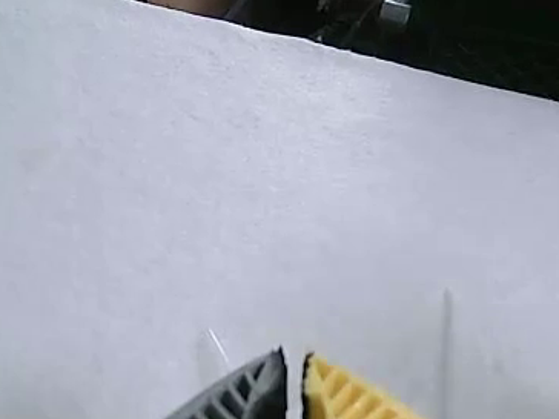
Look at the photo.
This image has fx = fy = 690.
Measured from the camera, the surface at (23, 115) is 381 millimeters away.
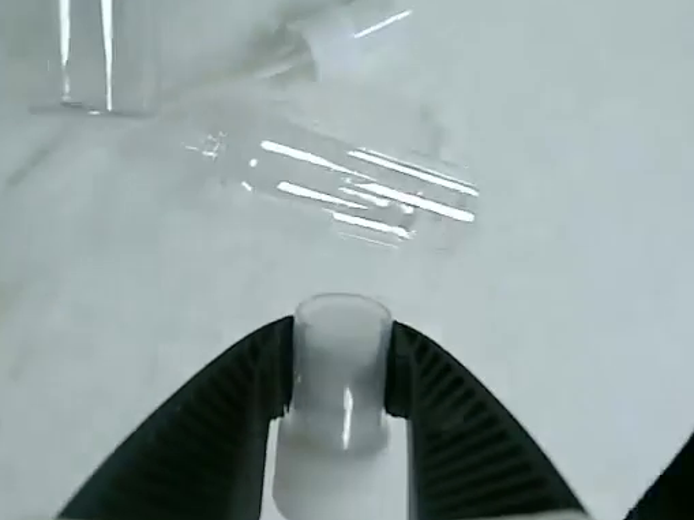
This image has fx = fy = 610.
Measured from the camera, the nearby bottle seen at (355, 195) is 248 millimeters away.
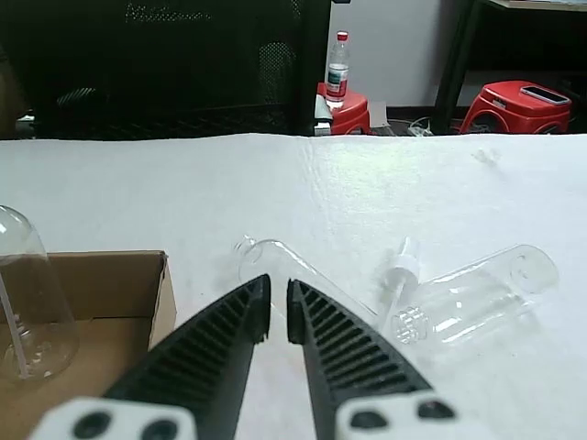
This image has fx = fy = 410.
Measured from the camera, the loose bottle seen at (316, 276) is 298 millimeters away.
